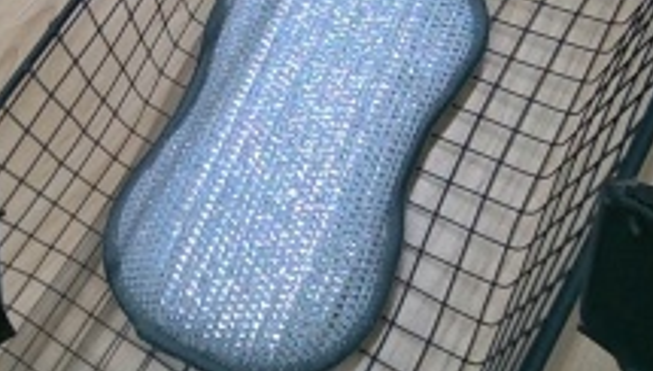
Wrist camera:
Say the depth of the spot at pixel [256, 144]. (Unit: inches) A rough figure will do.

About 9in from the camera.

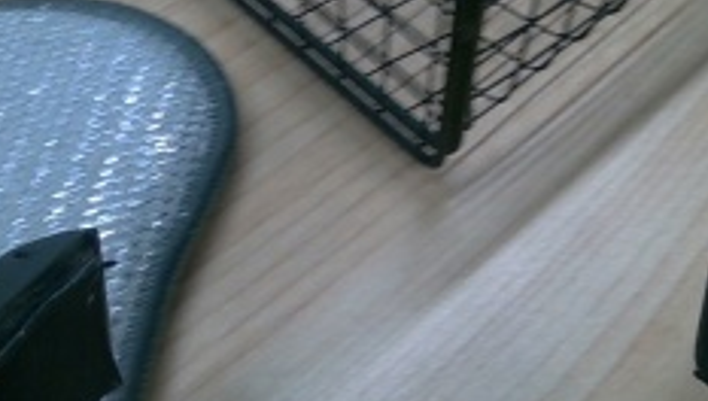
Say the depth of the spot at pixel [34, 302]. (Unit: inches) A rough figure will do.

About 3in from the camera.

